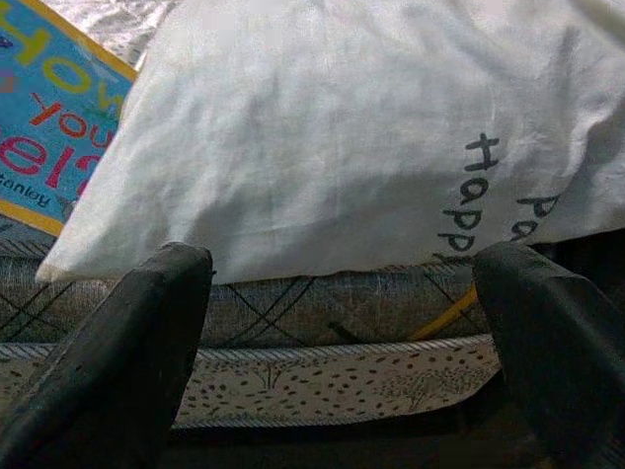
<question>Distance of the surface at (141, 128) from camera < 3 inches?
Options: No | Yes</question>
<answer>No</answer>
<question>Give me the depth of the surface at (480, 271).
Options: 2.2 inches | 3.9 inches | 1.2 inches</question>
<answer>3.9 inches</answer>
<question>The surface at (448, 340) is how far from the camera?
Options: 18.2 inches | 11.8 inches</question>
<answer>11.8 inches</answer>
<question>If I'm looking through this camera, how far away is the surface at (602, 84)?
Options: 13.4 inches | 4.1 inches | 7.5 inches</question>
<answer>7.5 inches</answer>
<question>Who's closer to the camera, the surface at (271, 139) or the surface at (199, 415)?
Options: the surface at (271, 139) | the surface at (199, 415)</question>
<answer>the surface at (271, 139)</answer>
<question>What's the depth to the surface at (94, 291)?
Options: 4.9 inches | 9.5 inches</question>
<answer>9.5 inches</answer>
